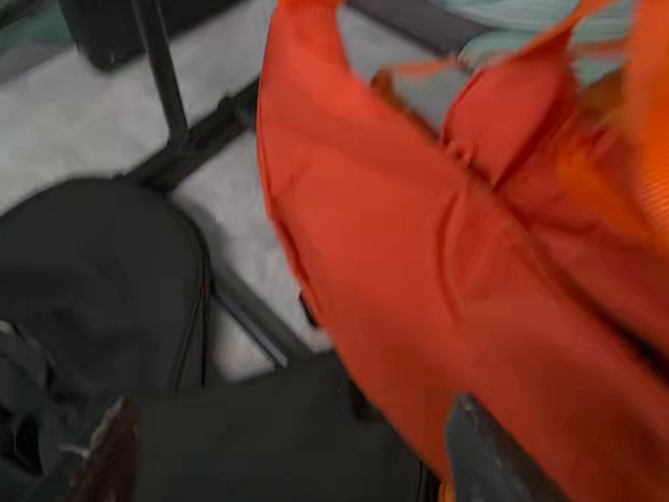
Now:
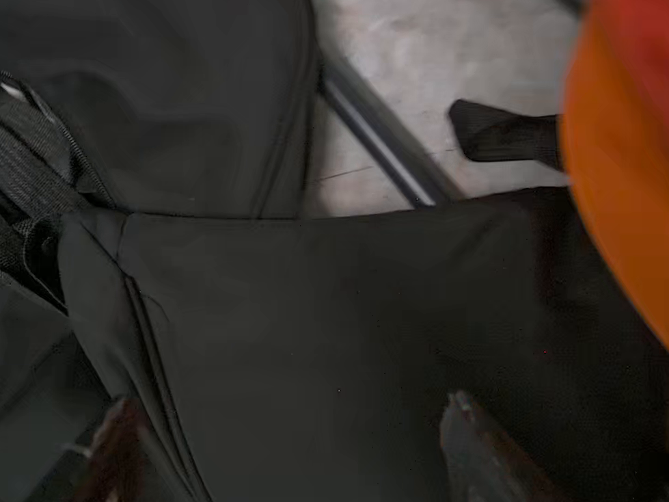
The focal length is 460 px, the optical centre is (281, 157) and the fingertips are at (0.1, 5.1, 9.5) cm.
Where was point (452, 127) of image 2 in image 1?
[303, 309]
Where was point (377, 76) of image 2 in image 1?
[257, 281]
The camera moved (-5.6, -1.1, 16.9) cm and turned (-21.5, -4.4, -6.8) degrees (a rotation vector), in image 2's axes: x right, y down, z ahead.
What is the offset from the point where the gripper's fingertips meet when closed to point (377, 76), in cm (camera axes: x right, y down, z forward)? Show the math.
In image 1: (257, 281)
Lens distortion: small
With the camera's turn undone = (257, 281) rotated by (21.5, 4.4, 6.8) degrees = (289, 104)
Parallax in x = 289 - 377 = -88 px
Pixels from centre = 289 - 281 = 8 px
Depth = (focal length × move right - pixels from centre × move ahead) / parallax = (460 × (-5.6) - 8 × 16.9) / (-88) = (-2576 - 135.2) / (-88) = -2711.2 / (-88) = 30.8 cm
Right of the camera ≈ 6.4 cm
Down from the camera ≈ -5.1 cm
From the fingertips = (right, down, depth) - fingertips = (6.4, -5.1, 30.8) - (0.1, 5.1, 9.5) = (6.3, -10.2, 21.3) cm
If I closed now, would that point be between the fingertips? no
